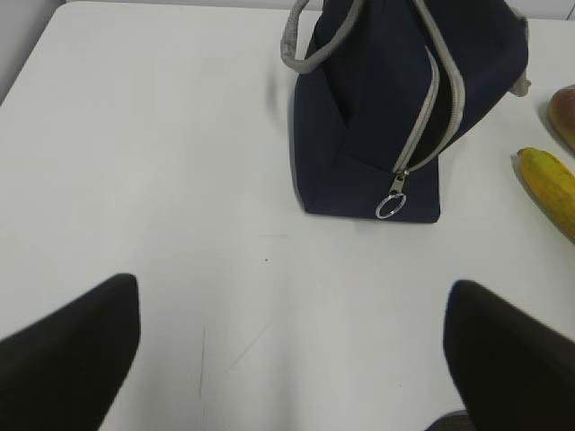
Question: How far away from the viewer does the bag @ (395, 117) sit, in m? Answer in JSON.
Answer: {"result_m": 0.320}

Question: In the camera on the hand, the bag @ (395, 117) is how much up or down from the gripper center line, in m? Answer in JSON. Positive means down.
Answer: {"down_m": -0.014}

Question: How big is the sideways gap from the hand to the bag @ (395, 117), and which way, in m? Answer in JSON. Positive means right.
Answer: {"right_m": 0.074}

